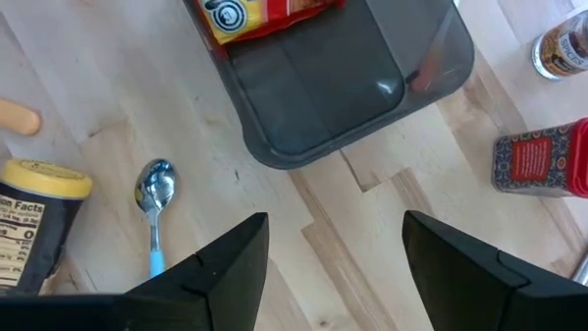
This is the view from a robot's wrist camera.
the small spice jar at (581,44) L-R distance from jaws	right by 0.178 m
the ramen packet at (242,20) distance (gripper tips)	0.178 m
the small spice jar at (581,44) offset above or below gripper aim (wrist camera)	up by 0.063 m
viewer distance to the small spice jar at (581,44)	0.223 m
